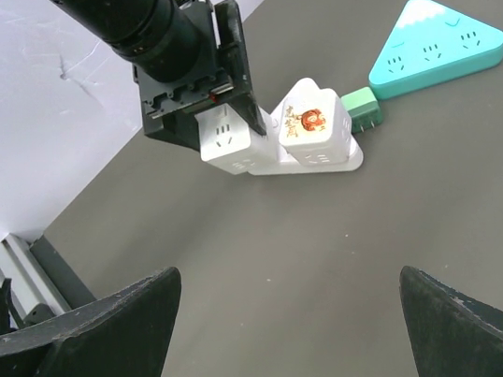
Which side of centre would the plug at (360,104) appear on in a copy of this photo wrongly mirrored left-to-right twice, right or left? right
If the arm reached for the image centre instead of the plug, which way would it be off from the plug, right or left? left
